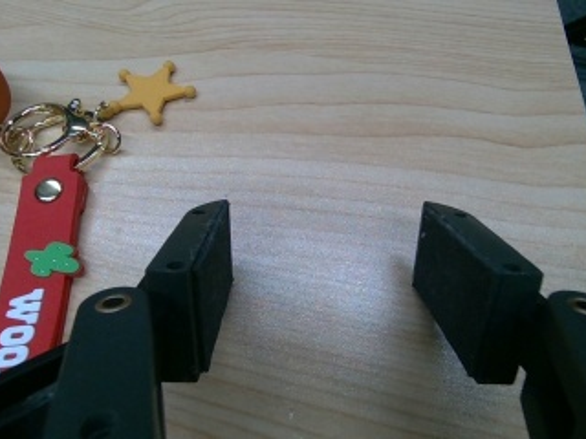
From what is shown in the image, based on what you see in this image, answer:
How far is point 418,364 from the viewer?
0.099 m

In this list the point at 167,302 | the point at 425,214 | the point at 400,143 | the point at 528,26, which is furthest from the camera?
the point at 528,26

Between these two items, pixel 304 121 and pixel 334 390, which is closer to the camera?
pixel 334 390

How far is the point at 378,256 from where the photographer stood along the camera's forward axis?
4.45 inches

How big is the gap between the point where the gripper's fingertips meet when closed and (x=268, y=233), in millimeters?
16

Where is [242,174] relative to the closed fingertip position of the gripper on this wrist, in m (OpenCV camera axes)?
(-0.025, -0.021, 0.014)

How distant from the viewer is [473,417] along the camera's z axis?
0.093 meters

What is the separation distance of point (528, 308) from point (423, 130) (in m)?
0.083

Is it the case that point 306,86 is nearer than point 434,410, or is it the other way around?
point 434,410

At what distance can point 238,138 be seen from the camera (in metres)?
0.134

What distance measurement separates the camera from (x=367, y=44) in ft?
0.519

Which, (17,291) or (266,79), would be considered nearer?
(17,291)

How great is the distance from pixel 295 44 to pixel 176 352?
129 mm

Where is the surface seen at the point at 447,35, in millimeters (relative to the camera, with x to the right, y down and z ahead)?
(63, -75, 161)

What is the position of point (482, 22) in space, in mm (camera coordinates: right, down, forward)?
(80, -83, 166)

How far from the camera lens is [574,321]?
0.060m

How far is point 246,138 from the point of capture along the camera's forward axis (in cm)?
13.4

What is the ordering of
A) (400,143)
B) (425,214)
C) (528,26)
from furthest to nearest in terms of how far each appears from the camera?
1. (528,26)
2. (400,143)
3. (425,214)

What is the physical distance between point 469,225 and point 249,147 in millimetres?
75

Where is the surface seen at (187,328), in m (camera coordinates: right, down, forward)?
(-0.018, 0.019, 0.069)

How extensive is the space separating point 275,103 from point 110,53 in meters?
0.070

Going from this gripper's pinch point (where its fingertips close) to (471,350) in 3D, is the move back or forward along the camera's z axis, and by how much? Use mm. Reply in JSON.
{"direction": "back", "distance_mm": 40}

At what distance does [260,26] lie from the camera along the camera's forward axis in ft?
0.535

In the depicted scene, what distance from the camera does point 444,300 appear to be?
8.2cm

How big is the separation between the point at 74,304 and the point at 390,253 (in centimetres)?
8.7

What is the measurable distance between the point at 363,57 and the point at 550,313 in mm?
121

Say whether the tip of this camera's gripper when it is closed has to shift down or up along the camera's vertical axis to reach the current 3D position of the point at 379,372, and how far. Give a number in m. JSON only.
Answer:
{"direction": "down", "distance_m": 0.031}
